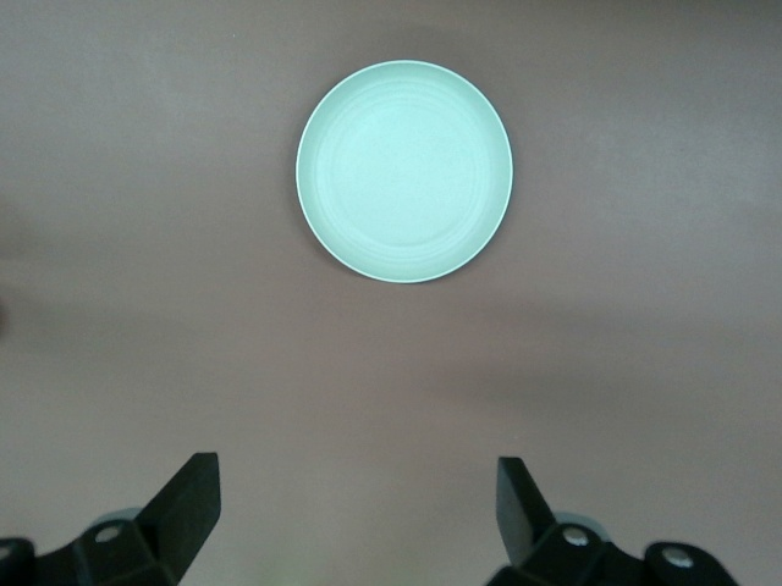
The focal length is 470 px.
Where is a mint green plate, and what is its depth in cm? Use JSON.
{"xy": [406, 164], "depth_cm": 50.9}
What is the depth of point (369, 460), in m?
0.594
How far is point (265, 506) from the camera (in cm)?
60.6
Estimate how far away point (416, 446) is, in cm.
59.0
